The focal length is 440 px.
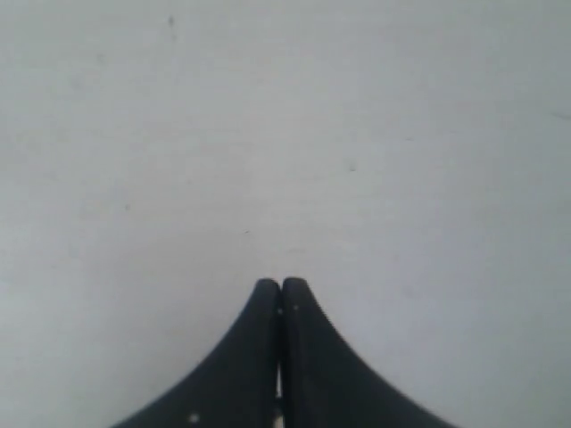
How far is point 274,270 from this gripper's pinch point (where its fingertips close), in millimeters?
160

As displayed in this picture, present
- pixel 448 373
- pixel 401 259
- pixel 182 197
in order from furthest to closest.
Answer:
pixel 182 197 → pixel 401 259 → pixel 448 373

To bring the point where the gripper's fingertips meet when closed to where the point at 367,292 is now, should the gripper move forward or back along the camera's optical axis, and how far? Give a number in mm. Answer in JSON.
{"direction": "forward", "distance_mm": 151}

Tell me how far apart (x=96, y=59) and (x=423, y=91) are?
0.252m

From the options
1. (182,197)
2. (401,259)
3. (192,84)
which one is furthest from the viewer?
(192,84)

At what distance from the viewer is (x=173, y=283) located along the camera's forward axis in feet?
0.917

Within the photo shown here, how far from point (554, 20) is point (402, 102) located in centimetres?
13.9

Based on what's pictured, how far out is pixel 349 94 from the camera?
12.79 inches

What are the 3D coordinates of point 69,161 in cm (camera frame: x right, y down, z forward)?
(-15.3, -2.4, 31.6)

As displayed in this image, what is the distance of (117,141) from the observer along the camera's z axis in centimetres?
32.0

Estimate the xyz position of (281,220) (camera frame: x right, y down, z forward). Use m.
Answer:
(-0.002, 0.016, 0.292)

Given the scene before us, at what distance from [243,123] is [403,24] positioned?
0.490 ft

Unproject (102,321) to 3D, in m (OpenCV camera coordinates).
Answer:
(-0.112, 0.077, 0.273)

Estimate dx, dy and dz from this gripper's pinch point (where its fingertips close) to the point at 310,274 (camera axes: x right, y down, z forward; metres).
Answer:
(0.017, 0.017, 0.157)

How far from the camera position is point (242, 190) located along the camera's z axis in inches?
11.86

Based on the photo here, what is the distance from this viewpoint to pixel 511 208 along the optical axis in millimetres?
287

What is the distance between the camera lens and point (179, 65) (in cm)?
34.2

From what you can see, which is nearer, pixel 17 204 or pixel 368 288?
pixel 368 288

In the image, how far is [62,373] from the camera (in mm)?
263

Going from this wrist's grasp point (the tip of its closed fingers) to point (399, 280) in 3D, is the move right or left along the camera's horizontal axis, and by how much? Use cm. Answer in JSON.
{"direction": "right", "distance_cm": 7.2}

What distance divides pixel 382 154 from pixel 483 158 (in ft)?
0.221

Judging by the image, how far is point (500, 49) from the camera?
33.2 cm

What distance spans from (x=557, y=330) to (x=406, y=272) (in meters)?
0.090

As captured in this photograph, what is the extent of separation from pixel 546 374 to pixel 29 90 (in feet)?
1.306

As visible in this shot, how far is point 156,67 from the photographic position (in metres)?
0.343
